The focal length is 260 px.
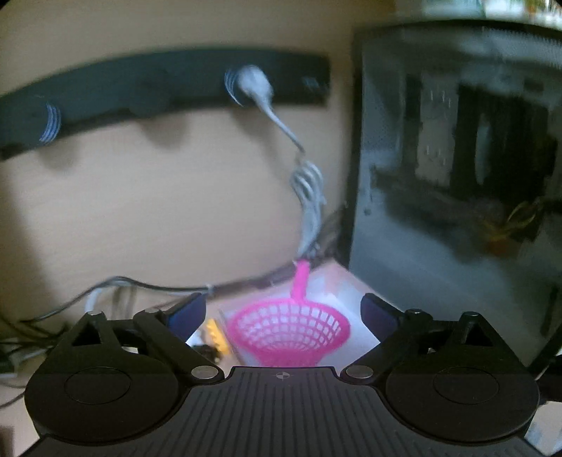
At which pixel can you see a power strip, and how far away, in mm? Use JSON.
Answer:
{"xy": [158, 91], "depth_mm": 248}

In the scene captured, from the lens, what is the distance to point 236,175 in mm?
362

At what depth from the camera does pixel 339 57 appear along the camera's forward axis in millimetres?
347

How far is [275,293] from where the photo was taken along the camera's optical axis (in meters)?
0.35

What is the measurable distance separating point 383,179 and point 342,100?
0.16 metres

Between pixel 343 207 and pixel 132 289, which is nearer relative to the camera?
pixel 132 289

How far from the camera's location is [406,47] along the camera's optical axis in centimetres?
22.6

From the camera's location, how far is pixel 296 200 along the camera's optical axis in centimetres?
42.8

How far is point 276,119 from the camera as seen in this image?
10.81 inches

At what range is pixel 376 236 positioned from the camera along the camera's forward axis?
355mm

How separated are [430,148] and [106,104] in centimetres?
37.6

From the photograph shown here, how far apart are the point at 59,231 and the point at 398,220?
0.46 m

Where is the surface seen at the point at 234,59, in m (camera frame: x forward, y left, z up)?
(0.278, 0.060, 0.219)

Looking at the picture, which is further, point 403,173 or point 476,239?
point 403,173

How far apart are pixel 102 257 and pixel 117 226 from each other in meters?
0.05

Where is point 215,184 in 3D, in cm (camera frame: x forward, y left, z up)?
(35.1, 9.2, 6.5)

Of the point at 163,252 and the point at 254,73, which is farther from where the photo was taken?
the point at 163,252

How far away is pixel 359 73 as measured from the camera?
0.30 m

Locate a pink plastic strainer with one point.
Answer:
(288, 330)
